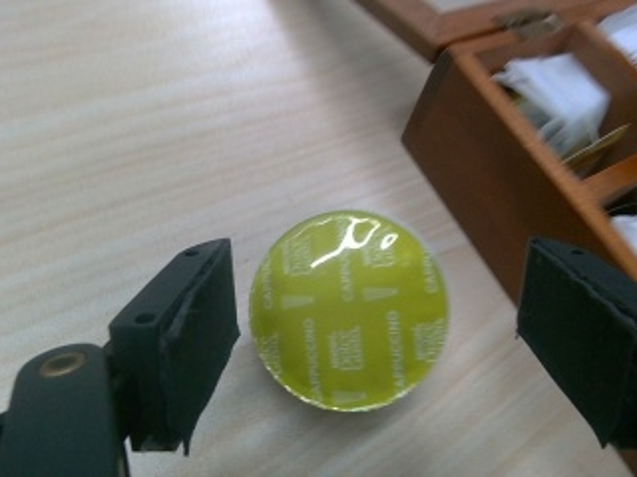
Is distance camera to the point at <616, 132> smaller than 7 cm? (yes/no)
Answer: no
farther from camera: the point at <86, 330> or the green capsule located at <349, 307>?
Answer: point at <86, 330>
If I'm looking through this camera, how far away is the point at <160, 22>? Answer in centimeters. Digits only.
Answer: 19.7
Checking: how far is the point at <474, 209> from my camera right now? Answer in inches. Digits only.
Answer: 6.2
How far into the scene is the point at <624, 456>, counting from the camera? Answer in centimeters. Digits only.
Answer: 13.8
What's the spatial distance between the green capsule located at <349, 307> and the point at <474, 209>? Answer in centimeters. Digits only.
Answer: 7.7
